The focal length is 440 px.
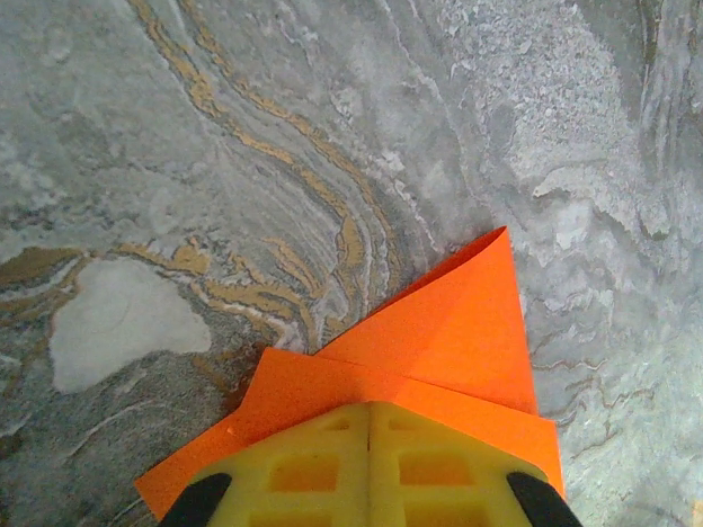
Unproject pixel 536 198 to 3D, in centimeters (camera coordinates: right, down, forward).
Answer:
(5.4, -1.9, 12.8)

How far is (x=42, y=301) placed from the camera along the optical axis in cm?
5.8

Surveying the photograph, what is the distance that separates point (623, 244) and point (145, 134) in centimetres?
17.4

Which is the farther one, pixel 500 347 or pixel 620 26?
pixel 620 26

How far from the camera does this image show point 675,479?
0.843ft

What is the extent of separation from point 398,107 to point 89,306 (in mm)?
67

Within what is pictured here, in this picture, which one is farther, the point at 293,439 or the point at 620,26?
the point at 620,26

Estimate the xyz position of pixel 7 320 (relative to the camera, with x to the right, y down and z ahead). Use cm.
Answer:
(-4.3, 0.7, 5.6)

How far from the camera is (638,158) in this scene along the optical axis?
170 millimetres

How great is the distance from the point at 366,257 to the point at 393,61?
0.040m

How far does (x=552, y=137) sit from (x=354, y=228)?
78 millimetres

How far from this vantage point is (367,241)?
0.297 feet

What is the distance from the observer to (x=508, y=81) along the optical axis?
0.113m

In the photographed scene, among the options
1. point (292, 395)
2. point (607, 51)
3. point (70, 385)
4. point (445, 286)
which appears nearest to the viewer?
point (70, 385)

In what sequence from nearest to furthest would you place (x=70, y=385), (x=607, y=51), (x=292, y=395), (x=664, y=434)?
(x=70, y=385) < (x=292, y=395) < (x=607, y=51) < (x=664, y=434)

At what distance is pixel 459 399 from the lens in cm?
11.0

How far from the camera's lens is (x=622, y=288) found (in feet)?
0.574

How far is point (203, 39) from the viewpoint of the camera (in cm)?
6.6

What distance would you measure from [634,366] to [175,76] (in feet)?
0.700

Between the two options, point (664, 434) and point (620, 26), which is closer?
point (620, 26)

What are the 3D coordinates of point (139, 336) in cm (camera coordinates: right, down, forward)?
(-3.1, 1.1, 6.6)

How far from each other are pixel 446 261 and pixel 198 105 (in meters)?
0.065

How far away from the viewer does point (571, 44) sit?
130 mm
